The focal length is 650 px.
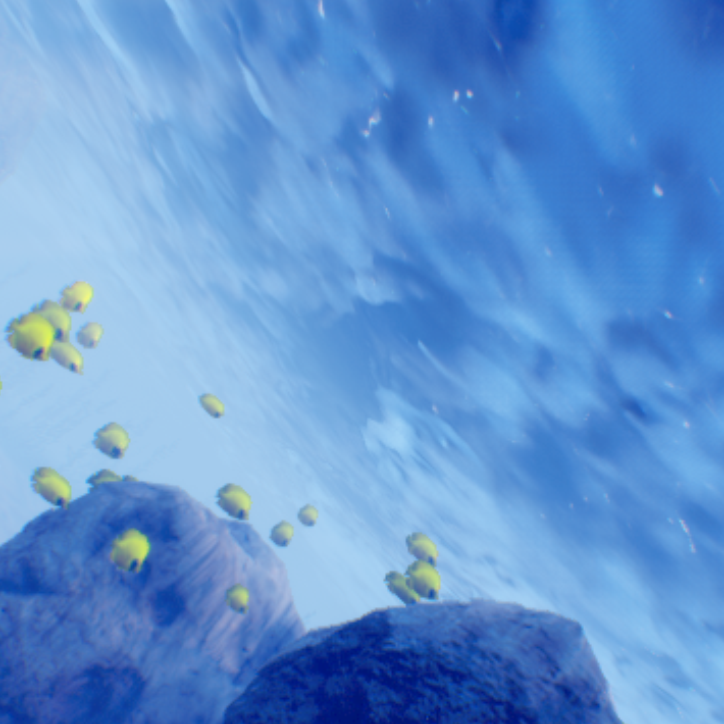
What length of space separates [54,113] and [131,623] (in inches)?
1174

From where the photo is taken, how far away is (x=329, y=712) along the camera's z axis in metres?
6.05

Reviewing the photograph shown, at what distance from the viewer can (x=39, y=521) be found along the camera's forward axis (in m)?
9.00

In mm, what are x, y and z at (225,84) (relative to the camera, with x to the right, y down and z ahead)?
(-3044, -6151, 15653)

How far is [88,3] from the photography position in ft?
63.9

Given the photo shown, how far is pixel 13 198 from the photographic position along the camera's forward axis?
7757cm

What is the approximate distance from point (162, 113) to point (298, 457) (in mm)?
22019

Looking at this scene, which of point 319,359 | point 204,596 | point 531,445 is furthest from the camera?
point 319,359

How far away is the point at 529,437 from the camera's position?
554 inches

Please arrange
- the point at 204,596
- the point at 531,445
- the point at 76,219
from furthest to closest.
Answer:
1. the point at 76,219
2. the point at 531,445
3. the point at 204,596

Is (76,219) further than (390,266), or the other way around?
(76,219)

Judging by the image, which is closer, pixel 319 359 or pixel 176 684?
pixel 176 684

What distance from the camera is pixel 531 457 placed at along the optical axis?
1457cm

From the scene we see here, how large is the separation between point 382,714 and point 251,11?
1221cm

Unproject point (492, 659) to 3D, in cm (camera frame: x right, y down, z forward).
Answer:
(121, 275, 571)

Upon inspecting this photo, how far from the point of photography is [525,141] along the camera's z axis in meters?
9.20

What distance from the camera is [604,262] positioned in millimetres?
9267

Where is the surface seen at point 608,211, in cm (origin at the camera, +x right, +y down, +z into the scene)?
(325, -193, 869)

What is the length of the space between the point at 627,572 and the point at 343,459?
16624mm

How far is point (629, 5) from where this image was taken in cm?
697

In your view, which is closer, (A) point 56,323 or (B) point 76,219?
(A) point 56,323

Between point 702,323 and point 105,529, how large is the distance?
837 centimetres

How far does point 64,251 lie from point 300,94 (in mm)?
64333
